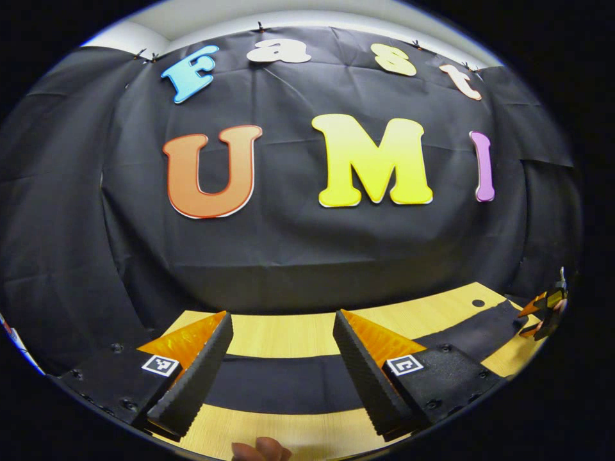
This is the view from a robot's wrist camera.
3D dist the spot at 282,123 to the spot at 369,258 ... 18.9 inches
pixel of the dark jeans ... Not found
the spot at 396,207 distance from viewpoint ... 20.9 inches
